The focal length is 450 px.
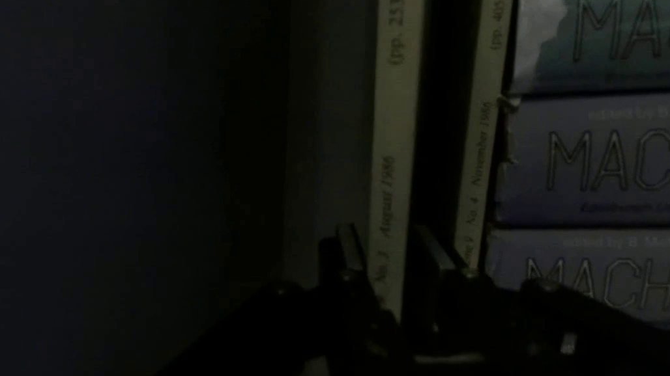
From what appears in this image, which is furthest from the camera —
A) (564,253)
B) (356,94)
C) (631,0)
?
(356,94)

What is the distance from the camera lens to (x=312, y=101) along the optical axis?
1.032 feet

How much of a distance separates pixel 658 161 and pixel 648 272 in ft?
0.128

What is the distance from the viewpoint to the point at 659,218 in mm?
155

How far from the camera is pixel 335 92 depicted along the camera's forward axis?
0.312 m

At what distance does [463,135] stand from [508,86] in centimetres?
2.0

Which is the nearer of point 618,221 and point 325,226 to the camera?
point 618,221

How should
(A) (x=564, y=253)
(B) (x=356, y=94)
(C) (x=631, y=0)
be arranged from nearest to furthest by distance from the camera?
(C) (x=631, y=0)
(A) (x=564, y=253)
(B) (x=356, y=94)

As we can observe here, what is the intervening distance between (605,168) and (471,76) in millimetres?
51

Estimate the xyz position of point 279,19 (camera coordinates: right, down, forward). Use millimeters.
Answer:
(-34, -104, 276)

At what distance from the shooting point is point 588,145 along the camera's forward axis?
0.491 feet

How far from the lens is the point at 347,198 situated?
1.065 ft

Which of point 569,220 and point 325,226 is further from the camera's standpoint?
point 325,226

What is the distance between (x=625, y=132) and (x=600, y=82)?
0.057ft

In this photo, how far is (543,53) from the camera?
0.473 feet

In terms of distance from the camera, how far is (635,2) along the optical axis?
139 mm

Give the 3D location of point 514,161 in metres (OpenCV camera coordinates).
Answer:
(0.058, -0.009, 0.152)

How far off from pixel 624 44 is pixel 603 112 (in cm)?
2.0

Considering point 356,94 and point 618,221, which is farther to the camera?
point 356,94

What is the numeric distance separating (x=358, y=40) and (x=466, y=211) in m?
0.183

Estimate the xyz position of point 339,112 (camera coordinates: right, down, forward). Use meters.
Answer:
(0.002, -0.053, 0.314)

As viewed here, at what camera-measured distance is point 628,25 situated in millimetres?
141

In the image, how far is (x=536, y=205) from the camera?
0.510ft
